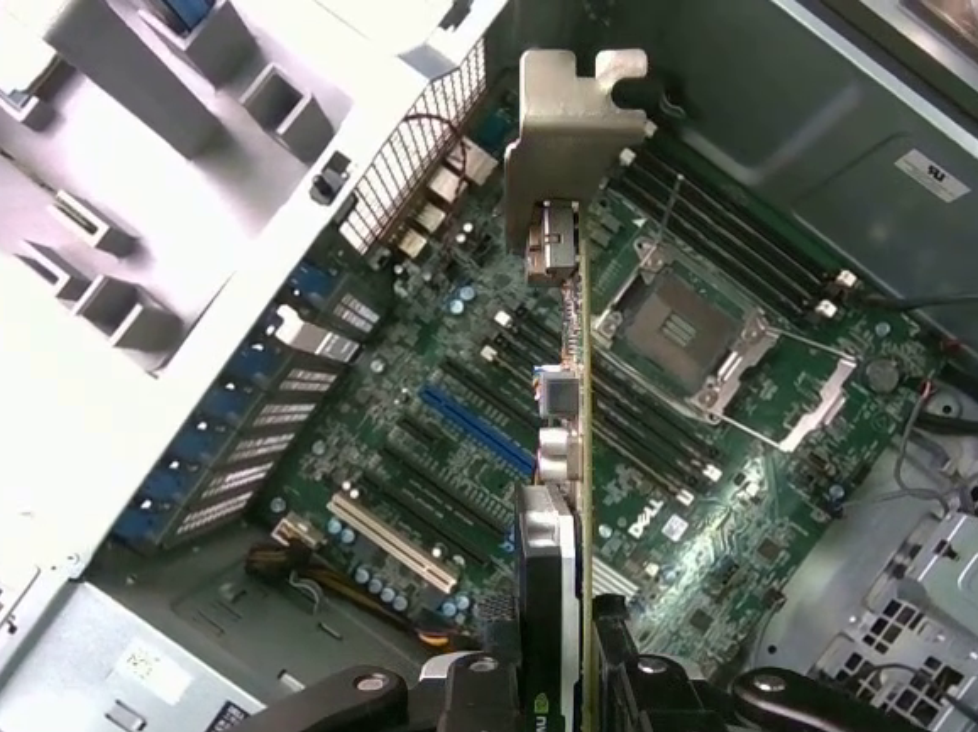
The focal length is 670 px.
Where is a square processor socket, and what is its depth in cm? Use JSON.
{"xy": [677, 328], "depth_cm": 39.0}
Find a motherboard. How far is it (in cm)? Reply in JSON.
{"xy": [752, 396], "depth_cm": 39.4}
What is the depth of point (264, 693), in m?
0.254
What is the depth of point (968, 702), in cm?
32.2
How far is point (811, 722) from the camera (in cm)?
9.4
